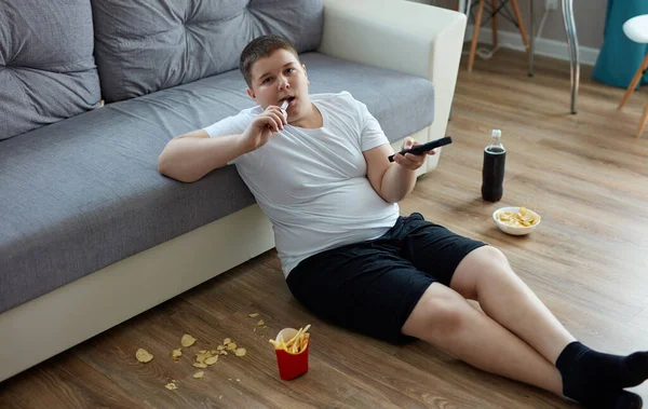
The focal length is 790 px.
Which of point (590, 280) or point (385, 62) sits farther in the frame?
point (385, 62)

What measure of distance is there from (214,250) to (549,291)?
0.93 meters

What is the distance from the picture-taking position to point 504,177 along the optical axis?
2.83 meters

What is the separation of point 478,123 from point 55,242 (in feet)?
6.80

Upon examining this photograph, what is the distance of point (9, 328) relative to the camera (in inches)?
69.8

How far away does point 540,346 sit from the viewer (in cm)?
172

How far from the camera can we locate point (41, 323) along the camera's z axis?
183 cm

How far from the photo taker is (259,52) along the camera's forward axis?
1.99 meters

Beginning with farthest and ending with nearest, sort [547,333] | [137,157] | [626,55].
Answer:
[626,55] > [137,157] > [547,333]

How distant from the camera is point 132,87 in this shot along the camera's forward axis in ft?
8.14

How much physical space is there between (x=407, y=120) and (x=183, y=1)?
83 centimetres

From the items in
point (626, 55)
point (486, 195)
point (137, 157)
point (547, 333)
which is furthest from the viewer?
point (626, 55)

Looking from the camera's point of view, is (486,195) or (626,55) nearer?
(486,195)

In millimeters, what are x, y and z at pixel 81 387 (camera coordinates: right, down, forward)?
(-568, 430, 1842)

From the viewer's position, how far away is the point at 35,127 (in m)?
2.27

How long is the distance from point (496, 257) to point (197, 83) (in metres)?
1.20

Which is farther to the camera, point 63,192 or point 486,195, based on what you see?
point 486,195

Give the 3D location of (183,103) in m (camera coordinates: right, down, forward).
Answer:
(-0.43, -0.31, 2.38)

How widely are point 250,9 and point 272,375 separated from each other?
144 cm

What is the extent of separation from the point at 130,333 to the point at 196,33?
42.3 inches

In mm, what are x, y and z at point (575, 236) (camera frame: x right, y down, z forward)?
(777, 100, 2434)

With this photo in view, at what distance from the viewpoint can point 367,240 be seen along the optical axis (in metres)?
2.01

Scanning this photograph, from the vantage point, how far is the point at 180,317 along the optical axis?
2.10 metres
